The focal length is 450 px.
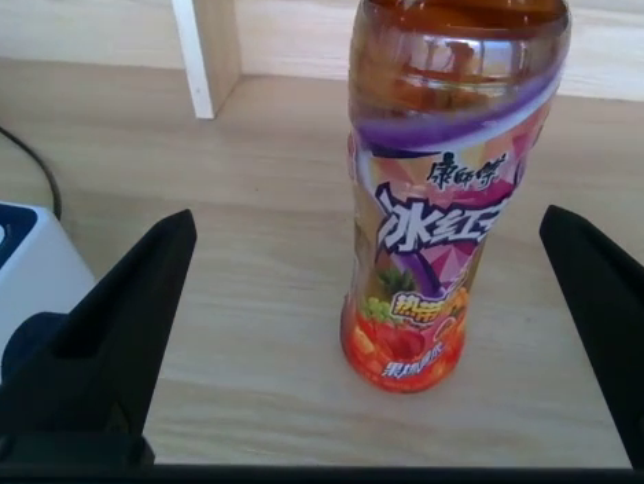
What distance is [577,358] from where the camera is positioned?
0.242 metres

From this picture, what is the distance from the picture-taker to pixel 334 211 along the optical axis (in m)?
0.333

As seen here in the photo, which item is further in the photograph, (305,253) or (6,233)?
(305,253)

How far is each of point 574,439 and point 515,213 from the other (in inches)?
6.56

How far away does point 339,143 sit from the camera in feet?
1.302

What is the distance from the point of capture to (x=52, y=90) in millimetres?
482

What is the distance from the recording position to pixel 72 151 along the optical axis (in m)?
0.397

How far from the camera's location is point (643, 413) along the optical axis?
80mm

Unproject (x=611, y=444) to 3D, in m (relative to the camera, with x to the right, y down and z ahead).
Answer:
(0.139, 0.097, 0.209)

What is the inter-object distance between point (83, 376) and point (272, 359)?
17.9cm

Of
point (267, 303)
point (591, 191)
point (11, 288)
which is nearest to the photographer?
point (11, 288)

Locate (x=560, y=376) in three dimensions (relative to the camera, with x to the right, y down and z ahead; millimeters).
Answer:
(128, 72, 235)

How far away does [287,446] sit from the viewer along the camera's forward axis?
21.4 centimetres

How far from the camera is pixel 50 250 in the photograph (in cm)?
22.9

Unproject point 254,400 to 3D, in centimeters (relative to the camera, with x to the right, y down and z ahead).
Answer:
(-3.4, 8.0, 23.0)

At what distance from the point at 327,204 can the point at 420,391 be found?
158 millimetres

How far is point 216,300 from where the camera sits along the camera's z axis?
0.277 metres

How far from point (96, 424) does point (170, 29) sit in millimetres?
493

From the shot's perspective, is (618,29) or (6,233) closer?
(6,233)

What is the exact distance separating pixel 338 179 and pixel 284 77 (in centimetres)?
18.9

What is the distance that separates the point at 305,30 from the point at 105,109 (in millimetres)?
213

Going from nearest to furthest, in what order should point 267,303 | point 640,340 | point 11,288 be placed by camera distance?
point 640,340
point 11,288
point 267,303

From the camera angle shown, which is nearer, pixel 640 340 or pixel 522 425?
pixel 640 340
